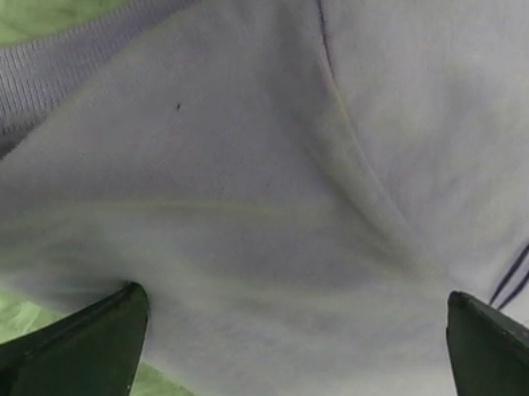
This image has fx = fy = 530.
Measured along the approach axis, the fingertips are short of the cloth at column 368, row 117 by 3 centimetres.
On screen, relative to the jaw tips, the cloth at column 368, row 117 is higher.
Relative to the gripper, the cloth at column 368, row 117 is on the right.
